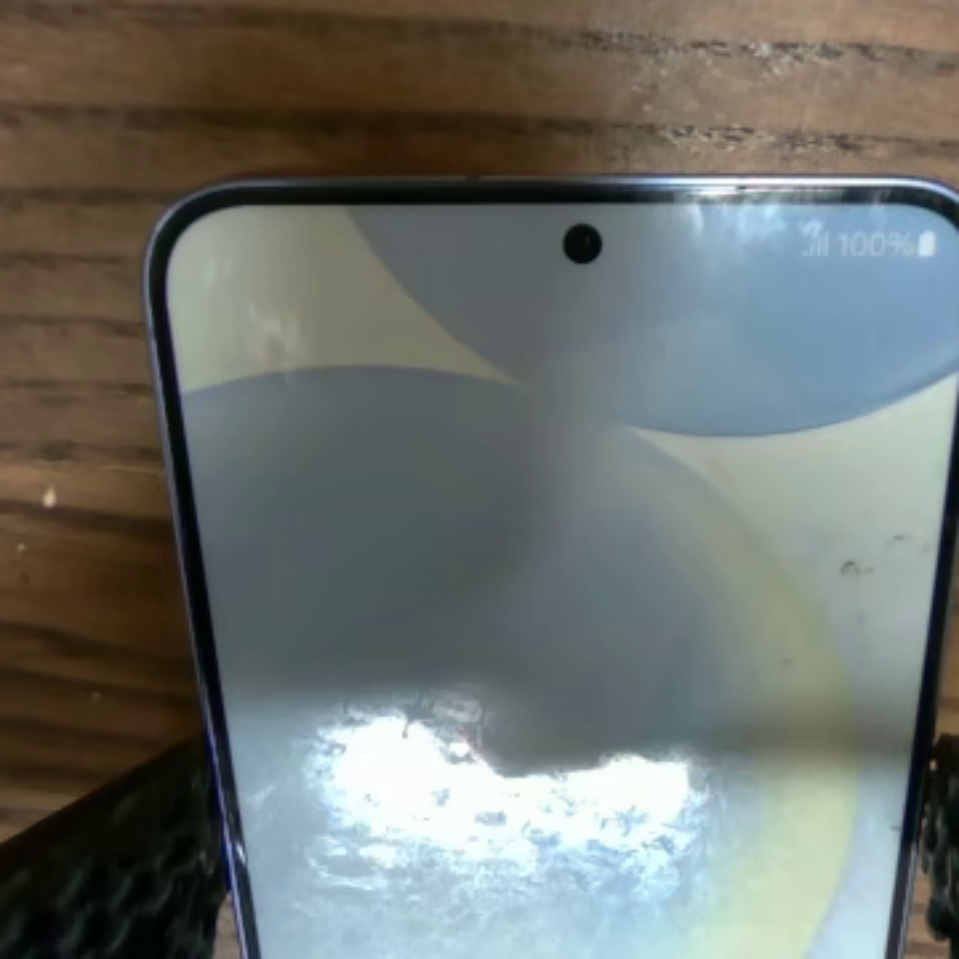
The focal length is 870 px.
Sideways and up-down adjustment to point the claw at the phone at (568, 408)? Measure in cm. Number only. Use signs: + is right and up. -0.1, 4.1
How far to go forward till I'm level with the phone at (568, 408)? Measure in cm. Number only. 0.8
